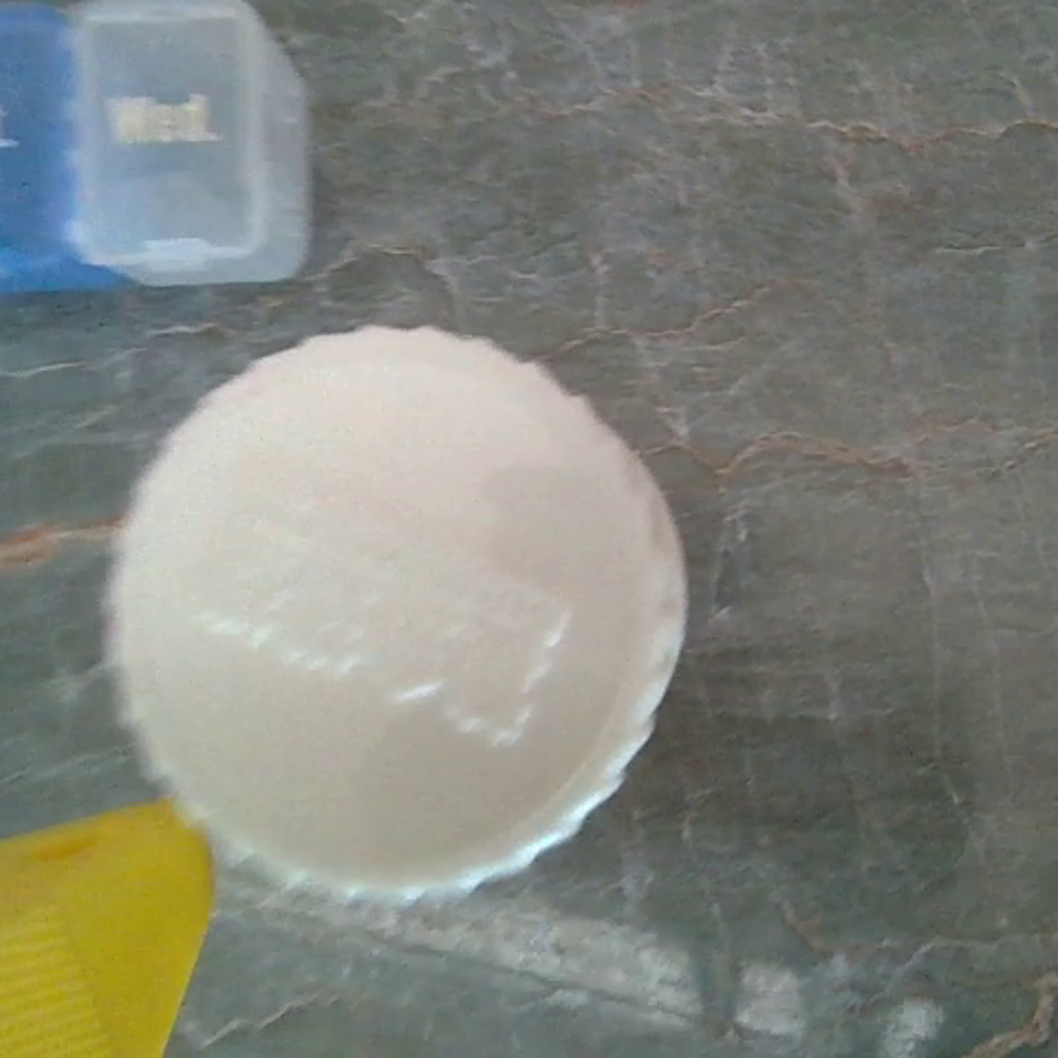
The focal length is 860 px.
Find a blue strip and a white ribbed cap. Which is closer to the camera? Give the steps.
Blue strip: at (1, 195), depth ≈ 12.6 cm
White ribbed cap: at (402, 607), depth ≈ 6.1 cm
Compare the depths: 6.1 < 12.6
Answer: white ribbed cap
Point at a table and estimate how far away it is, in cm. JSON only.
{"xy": [984, 441], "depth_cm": 14.1}
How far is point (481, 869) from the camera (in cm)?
6.1
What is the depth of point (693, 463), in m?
0.14
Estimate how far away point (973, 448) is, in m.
0.14
